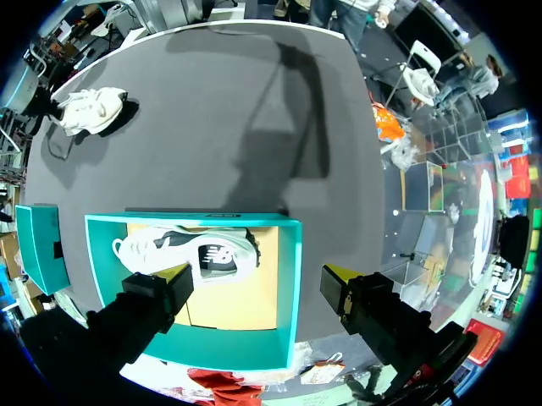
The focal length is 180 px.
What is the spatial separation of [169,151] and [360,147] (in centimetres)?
45.2

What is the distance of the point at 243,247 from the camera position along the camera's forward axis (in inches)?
10.76

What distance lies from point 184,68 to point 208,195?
1.188 ft

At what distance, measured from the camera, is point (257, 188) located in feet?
1.20

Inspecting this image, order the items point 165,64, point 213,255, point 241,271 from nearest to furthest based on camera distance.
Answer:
point 241,271 → point 213,255 → point 165,64

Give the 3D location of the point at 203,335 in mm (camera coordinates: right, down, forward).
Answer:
(-143, 312, 316)

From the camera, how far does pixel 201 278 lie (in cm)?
25.5

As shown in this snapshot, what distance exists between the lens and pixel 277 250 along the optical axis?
1.199 feet

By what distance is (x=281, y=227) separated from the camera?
338mm

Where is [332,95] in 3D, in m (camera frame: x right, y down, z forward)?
(0.176, -0.279, 0.383)

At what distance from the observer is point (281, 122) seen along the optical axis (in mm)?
370

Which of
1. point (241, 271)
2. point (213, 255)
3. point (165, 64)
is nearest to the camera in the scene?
point (241, 271)

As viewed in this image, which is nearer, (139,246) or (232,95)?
(139,246)

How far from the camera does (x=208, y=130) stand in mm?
355

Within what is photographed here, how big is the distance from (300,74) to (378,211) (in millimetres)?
413

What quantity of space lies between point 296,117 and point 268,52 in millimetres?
230

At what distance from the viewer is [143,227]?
1.100 feet

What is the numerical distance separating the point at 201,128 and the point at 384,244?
1.54 meters

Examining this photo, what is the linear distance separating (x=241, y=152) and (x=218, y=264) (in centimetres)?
22.6

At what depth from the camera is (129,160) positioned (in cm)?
33.6

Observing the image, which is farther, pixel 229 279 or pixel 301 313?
pixel 301 313

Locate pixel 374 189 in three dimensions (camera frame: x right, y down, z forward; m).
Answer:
(0.278, -0.034, 0.392)

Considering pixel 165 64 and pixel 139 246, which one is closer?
pixel 139 246
